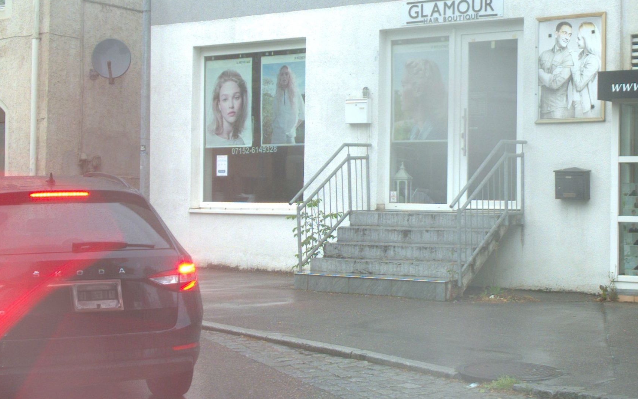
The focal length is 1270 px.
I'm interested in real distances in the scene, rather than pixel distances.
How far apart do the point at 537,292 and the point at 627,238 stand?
153 cm

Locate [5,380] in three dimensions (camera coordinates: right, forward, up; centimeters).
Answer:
(-176, 712, -101)

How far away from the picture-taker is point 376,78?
16.7 meters

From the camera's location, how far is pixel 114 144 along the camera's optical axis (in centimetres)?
2212

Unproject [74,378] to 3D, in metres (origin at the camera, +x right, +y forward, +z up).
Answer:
(-1.37, 7.13, -1.00)

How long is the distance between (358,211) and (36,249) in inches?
387

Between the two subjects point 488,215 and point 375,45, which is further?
point 375,45

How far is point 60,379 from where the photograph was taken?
7130mm

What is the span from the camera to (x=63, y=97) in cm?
2105

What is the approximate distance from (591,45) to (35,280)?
9324 millimetres

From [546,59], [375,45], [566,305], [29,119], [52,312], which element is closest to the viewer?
[52,312]

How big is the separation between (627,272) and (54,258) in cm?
862

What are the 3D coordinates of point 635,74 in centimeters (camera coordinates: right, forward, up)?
(363, 1460, 143)

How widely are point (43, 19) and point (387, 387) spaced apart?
13462 mm

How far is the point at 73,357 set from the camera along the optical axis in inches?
285

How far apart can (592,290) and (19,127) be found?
10.9 metres

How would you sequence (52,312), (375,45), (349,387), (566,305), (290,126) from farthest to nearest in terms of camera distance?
(290,126), (375,45), (566,305), (349,387), (52,312)

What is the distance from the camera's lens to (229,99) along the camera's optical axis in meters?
18.8

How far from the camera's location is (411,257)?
15031mm

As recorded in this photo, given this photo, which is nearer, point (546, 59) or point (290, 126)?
point (546, 59)

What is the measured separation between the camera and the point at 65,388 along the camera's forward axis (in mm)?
7328

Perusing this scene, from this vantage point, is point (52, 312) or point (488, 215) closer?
point (52, 312)

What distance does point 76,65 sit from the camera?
21.3m
